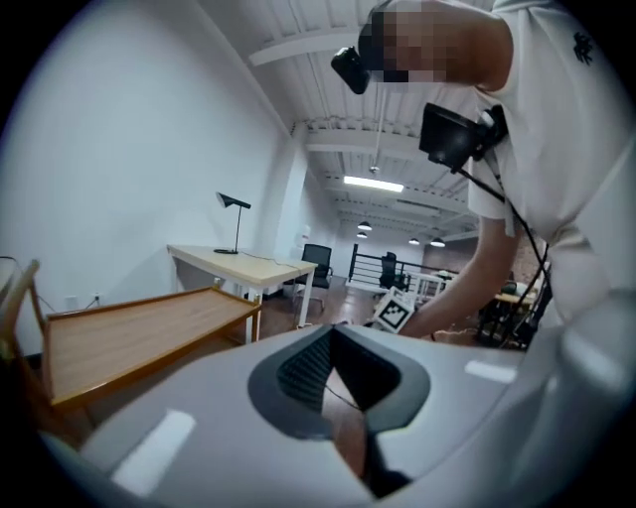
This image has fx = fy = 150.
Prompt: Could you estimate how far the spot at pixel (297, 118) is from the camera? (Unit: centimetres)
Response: 182.0 centimetres

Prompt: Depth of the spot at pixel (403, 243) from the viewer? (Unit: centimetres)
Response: 431.9 centimetres

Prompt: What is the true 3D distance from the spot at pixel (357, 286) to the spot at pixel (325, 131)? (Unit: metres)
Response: 3.284 metres

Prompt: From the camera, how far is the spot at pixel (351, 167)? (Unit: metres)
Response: 2.966 metres

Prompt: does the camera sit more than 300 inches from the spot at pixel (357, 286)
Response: no

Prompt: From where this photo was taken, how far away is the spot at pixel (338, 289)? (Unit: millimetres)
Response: 3237 millimetres

